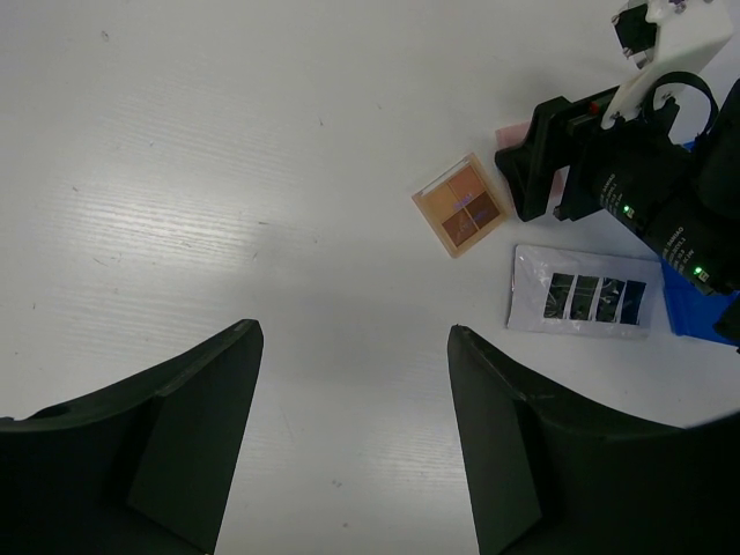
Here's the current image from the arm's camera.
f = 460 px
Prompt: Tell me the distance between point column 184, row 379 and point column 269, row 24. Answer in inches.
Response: 13.8 in

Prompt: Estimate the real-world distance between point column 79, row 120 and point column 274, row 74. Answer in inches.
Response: 5.9 in

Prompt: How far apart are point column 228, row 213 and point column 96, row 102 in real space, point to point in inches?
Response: 4.9 in

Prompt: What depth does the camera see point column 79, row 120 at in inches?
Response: 13.1 in

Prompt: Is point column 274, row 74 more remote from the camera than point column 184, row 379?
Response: yes

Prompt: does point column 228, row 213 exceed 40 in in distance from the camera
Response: no

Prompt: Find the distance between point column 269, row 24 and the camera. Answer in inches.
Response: 14.1 in

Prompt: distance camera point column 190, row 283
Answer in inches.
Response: 14.1 in

